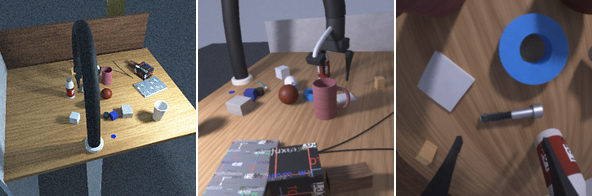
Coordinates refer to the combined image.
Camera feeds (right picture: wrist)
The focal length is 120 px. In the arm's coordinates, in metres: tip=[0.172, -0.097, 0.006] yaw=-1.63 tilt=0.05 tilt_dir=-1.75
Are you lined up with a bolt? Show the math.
Bolt: pixel (514, 113)
Where the gripper would land: (501, 119)
Offset right in the image ≈ 0.016 m
Offset up in the image ≈ 0.019 m
Image right, in the arm's axes = (cos(yaw), sin(yaw)) = (cos(-1.63), sin(-1.63)) = (-0.059, -0.998)
Image up, in the arm's axes = (-sin(yaw), cos(yaw)) = (0.998, -0.059)
Move = offset right × image right + offset up × image up = 0.016 × (-0.059, -0.998) + 0.019 × (0.998, -0.059) = (0.018, -0.017) m
Goal = tip + move = (0.172, -0.097) + (0.018, -0.017) = (0.190, -0.114) m
Length of the move = √(0.018² + (-0.017)²) = 0.025 m
Lined up (within 0.02 m)? 0.025 ≥ 0.02, so no
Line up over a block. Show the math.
Block: pixel (426, 152)
Where the gripper would land: (501, 119)
Offset right in the image ≈ -0.124 m
Offset up in the image ≈ -0.059 m
Image right, in the arm's axes = (cos(yaw), sin(yaw)) = (cos(-1.63), sin(-1.63)) = (-0.059, -0.998)
Image up, in the arm's axes = (-sin(yaw), cos(yaw)) = (0.998, -0.059)
Move = offset right × image right + offset up × image up = -0.124 × (-0.059, -0.998) + (-0.059) × (0.998, -0.059) = (-0.052, 0.127) m
Goal = tip + move = (0.172, -0.097) + (-0.052, 0.127) = (0.120, 0.030) m
Length of the move = √((-0.052)² + 0.127²) = 0.137 m
Lined up before the move (within 0.02 m)? 0.137 ≥ 0.02, so no
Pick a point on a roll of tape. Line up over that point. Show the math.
Roll of tape: pixel (550, 56)
Where the gripper would land: (501, 119)
Offset right in the image ≈ 0.047 m
Offset up in the image ≈ 0.086 m
Image right, in the arm's axes = (cos(yaw), sin(yaw)) = (cos(-1.63), sin(-1.63)) = (-0.059, -0.998)
Image up, in the arm's axes = (-sin(yaw), cos(yaw)) = (0.998, -0.059)
Move = offset right × image right + offset up × image up = 0.047 × (-0.059, -0.998) + 0.086 × (0.998, -0.059) = (0.083, -0.052) m
Goal = tip + move = (0.172, -0.097) + (0.083, -0.052) = (0.255, -0.149) m
Length of the move = √(0.083² + (-0.052)²) = 0.098 m
Lined up before the move (within 0.02 m)? 0.098 ≥ 0.02, so no
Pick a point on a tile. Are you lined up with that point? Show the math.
Tile: pixel (444, 81)
Where the gripper would land: (501, 119)
Offset right in the image ≈ -0.065 m
Offset up in the image ≈ 0.057 m
Image right, in the arm's axes = (cos(yaw), sin(yaw)) = (cos(-1.63), sin(-1.63)) = (-0.059, -0.998)
Image up, in the arm's axes = (-sin(yaw), cos(yaw)) = (0.998, -0.059)
Move = offset right × image right + offset up × image up = -0.065 × (-0.059, -0.998) + 0.057 × (0.998, -0.059) = (0.061, 0.062) m
Goal = tip + move = (0.172, -0.097) + (0.061, 0.062) = (0.233, -0.035) m
Length of the move = √(0.061² + 0.062²) = 0.087 m
Lined up (within 0.02 m)? 0.087 ≥ 0.02, so no
